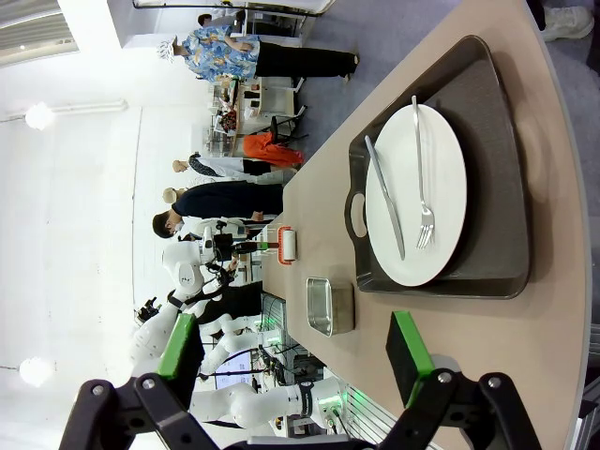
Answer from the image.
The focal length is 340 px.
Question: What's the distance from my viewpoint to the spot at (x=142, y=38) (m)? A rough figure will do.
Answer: 3.1

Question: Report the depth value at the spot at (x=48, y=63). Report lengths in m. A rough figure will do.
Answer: 2.9

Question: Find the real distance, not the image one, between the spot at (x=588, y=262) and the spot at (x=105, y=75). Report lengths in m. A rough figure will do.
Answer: 4.5

